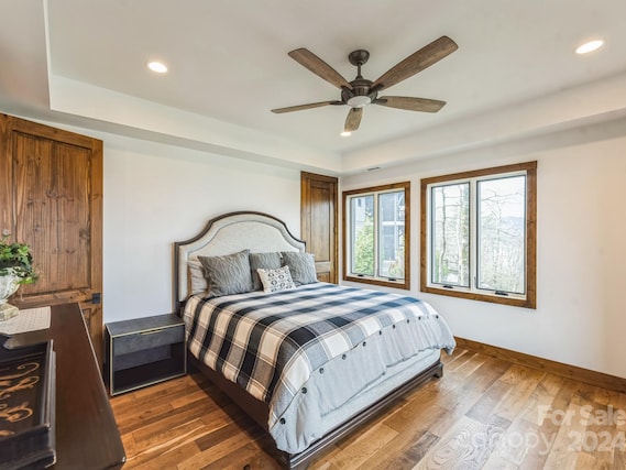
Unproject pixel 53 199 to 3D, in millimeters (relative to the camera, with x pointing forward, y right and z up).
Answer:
(2398, -2091, 284)

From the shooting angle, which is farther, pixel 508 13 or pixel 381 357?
pixel 381 357

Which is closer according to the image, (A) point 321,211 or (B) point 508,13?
(B) point 508,13

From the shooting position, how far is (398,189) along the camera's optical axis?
447cm

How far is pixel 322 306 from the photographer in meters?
2.76

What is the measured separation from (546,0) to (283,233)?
11.0ft

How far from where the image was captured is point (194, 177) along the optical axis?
3.57 metres

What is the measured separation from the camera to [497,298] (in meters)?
3.55

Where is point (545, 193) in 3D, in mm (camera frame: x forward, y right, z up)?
(3244, 2341, 423)

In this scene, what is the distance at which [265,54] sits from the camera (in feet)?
7.19

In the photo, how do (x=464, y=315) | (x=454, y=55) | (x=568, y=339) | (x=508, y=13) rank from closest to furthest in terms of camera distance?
1. (x=508, y=13)
2. (x=454, y=55)
3. (x=568, y=339)
4. (x=464, y=315)

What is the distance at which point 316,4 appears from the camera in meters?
1.75

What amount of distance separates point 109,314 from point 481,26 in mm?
3780

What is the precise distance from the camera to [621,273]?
285cm

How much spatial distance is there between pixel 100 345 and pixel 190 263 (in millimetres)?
1094

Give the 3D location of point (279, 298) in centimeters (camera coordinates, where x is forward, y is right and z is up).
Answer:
(307, -33, -64)

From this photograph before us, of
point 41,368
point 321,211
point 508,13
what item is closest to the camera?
point 41,368

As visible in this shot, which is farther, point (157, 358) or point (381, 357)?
point (157, 358)

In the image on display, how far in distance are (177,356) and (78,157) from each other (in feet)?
6.70

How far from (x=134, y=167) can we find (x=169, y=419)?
238 centimetres

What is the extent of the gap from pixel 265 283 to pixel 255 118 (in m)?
1.82

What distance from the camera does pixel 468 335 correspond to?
3798 millimetres

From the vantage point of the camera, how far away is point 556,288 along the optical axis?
318cm
